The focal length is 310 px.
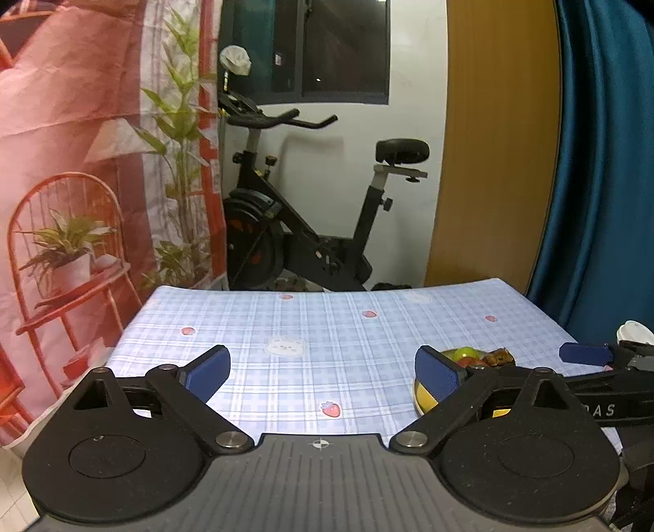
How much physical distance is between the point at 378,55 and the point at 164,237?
48.32 inches

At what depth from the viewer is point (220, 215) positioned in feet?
3.99

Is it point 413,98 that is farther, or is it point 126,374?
point 413,98

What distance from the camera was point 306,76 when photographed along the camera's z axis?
1335mm

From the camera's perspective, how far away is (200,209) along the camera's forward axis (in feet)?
3.63

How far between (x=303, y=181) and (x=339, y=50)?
2.340ft

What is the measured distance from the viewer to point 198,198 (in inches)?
42.59

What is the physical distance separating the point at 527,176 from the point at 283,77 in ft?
4.45

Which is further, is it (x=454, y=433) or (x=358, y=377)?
(x=358, y=377)

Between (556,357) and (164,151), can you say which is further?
(164,151)

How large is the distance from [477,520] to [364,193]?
1.42m

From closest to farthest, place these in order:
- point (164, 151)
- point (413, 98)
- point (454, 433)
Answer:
1. point (454, 433)
2. point (164, 151)
3. point (413, 98)

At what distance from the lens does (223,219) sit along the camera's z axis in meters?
1.24

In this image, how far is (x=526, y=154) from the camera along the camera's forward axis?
0.58 m

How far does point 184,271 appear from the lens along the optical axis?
1083 mm

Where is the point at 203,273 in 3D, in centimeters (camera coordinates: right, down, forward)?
(-49.9, -2.6, 118.7)

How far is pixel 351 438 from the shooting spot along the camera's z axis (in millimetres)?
60

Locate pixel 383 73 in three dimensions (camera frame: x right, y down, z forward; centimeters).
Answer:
(26.9, -95.3, 116.8)

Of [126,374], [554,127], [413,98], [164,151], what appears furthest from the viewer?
[413,98]

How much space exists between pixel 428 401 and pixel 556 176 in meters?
0.66

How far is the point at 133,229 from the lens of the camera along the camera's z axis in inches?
32.87

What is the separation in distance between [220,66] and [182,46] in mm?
710

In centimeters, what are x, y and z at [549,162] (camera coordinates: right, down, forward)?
(55.1, -28.9, 56.5)
